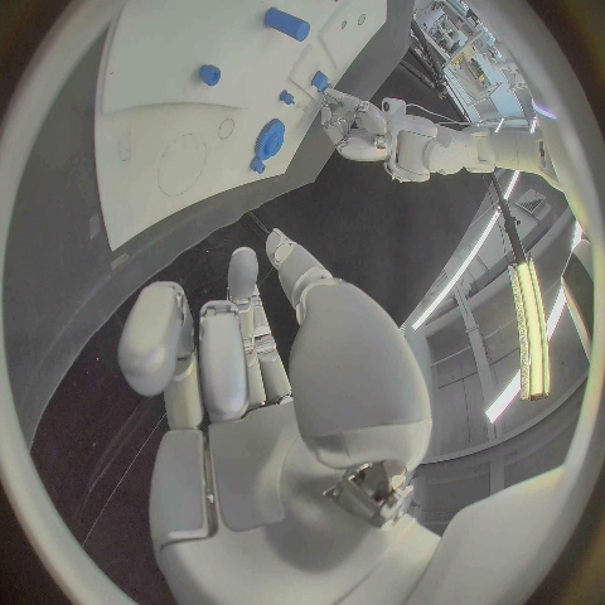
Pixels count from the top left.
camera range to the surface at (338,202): 91.7 centimeters
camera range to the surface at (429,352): 213.6 centimeters
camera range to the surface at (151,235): 16.1 centimeters
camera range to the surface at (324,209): 93.8 centimeters
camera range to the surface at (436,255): 96.7 centimeters
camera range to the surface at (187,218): 20.9 centimeters
